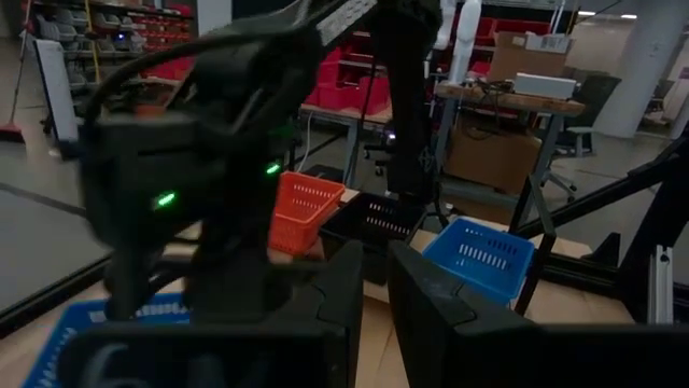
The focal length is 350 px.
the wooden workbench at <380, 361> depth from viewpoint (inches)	15.8
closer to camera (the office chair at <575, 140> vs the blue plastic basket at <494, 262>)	blue plastic basket
